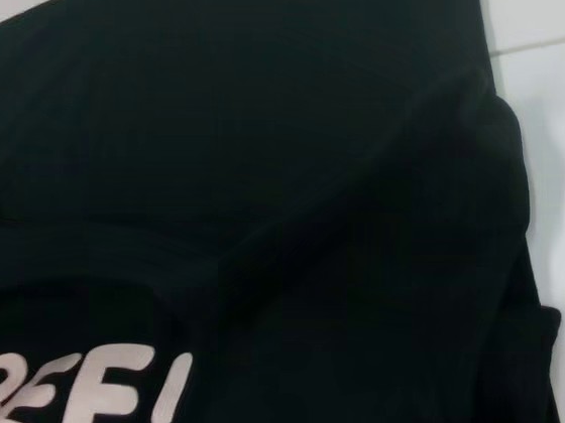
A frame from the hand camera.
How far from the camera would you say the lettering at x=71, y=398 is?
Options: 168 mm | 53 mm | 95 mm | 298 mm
298 mm
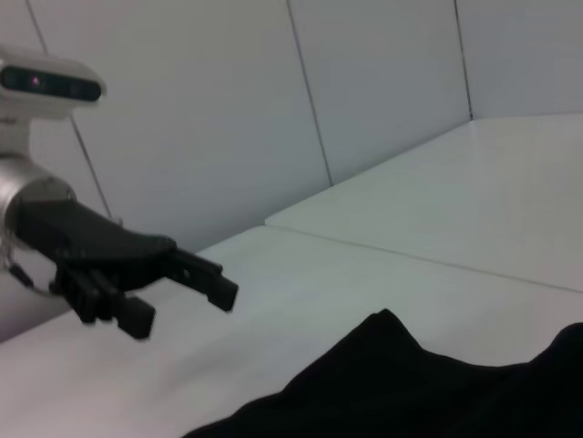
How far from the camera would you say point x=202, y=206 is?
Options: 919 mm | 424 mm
919 mm
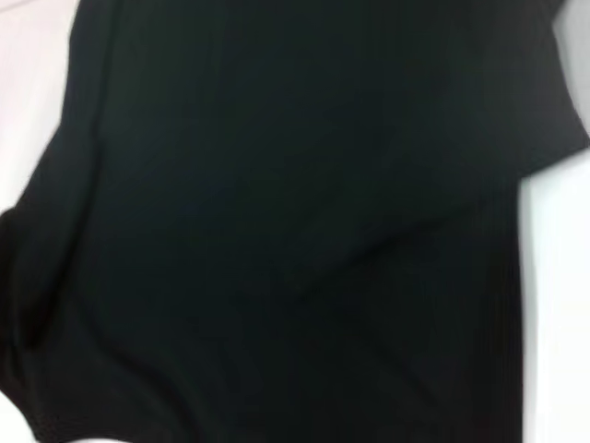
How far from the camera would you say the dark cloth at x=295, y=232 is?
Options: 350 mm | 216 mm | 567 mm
350 mm
